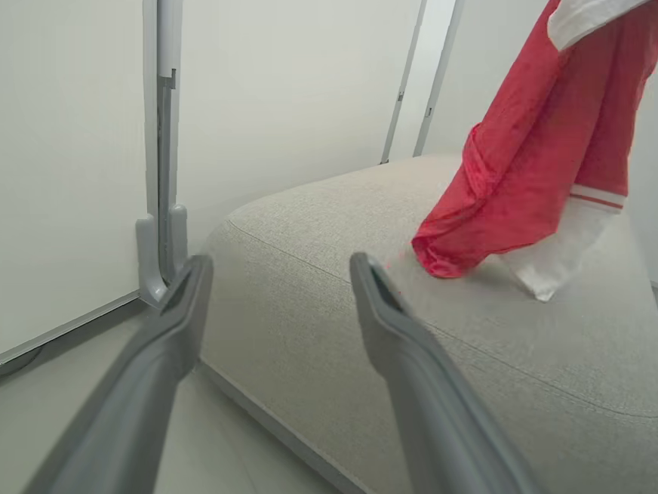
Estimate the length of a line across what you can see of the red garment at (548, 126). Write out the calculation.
True span ≈ 12.7 cm
Edge pixels: (495, 98), (627, 169)
Apparent span = √((627 - 495)² + (169 - 98)²) = 150 px
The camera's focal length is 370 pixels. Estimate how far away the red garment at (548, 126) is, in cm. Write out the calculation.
Depth = focal length × true span / apparent span = 370 × 12.7 / 150 = 31.3 cm
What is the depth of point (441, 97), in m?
1.363
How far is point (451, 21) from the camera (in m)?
1.254
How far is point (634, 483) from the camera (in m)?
0.265
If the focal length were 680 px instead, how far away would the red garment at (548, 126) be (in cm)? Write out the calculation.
Depth = focal length × true span / apparent span = 680 × 12.7 / 150 = 57.6 cm
